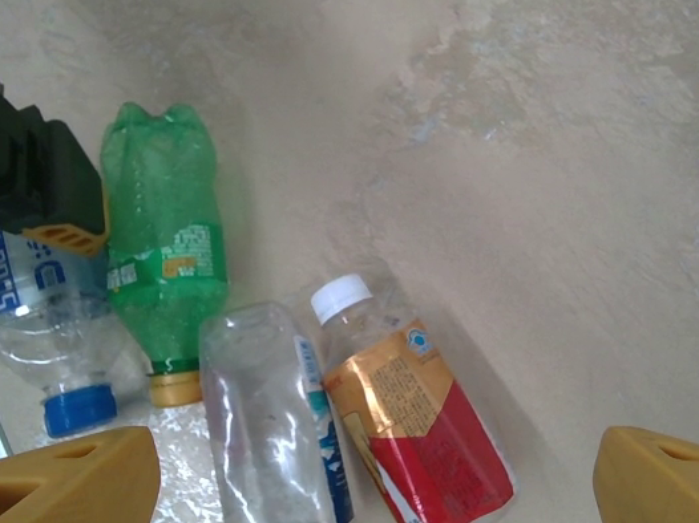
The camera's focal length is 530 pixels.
(1) Distance, please: fingertips to the green bottle at [164, 252]. No need to be exact. Answer in a sentence.
Solution: The green bottle at [164, 252] sits 20 centimeters from the gripper's fingertips.
(2) Is the soda bottle at [43, 320] further left than the gripper is?
Solution: yes
(3) Does the end effector have to travel left to line up with the red-labelled bottle at [415, 440]?
Solution: no
(4) Forward distance along the approach axis, fingertips to the soda bottle at [43, 320]? No need to be exact. Answer in a sentence.
Solution: In the pointing direction, the distance still to close between the jaws and the soda bottle at [43, 320] is 15 centimeters.
